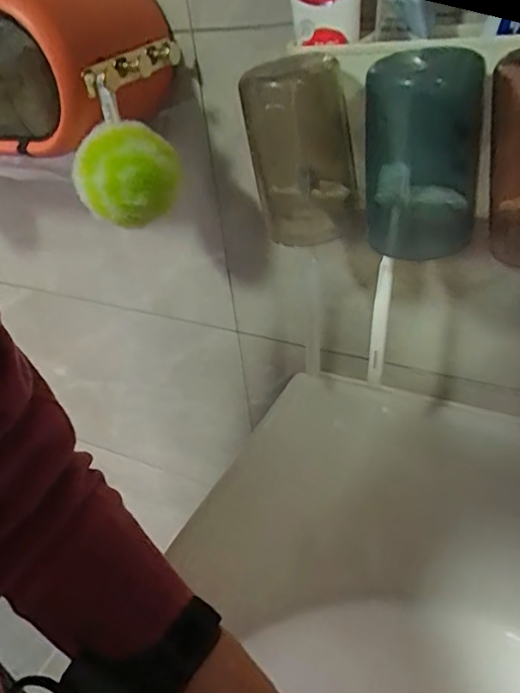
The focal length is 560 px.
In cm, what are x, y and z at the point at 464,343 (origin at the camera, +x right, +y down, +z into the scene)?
(18.4, -0.3, 50.8)

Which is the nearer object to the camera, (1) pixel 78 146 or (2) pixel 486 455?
(1) pixel 78 146

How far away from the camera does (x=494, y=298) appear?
0.486 m

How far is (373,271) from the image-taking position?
0.493m

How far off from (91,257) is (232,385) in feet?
0.757

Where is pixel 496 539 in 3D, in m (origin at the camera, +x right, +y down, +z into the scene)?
(0.258, 0.211, 0.615)

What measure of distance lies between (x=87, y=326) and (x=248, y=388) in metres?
0.251

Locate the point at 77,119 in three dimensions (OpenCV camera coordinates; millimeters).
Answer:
(-138, -172, 426)

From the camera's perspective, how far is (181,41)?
485 mm

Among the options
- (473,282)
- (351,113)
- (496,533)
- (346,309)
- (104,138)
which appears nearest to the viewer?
(351,113)

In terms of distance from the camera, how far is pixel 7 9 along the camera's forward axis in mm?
382

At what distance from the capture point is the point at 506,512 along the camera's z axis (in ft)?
1.927

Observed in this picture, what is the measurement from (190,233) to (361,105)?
278 millimetres

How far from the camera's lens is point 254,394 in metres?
0.692

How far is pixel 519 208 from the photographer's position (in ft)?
1.174

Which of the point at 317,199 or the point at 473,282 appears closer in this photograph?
the point at 317,199

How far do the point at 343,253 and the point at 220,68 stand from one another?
18.4 cm

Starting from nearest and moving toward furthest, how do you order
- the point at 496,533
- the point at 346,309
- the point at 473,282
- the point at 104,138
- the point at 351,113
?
1. the point at 351,113
2. the point at 104,138
3. the point at 473,282
4. the point at 346,309
5. the point at 496,533

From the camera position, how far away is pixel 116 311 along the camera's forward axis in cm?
72.4

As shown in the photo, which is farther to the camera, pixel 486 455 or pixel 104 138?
pixel 486 455

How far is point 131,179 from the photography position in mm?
425

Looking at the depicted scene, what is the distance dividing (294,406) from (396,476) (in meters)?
0.142

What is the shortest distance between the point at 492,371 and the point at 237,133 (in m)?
0.314
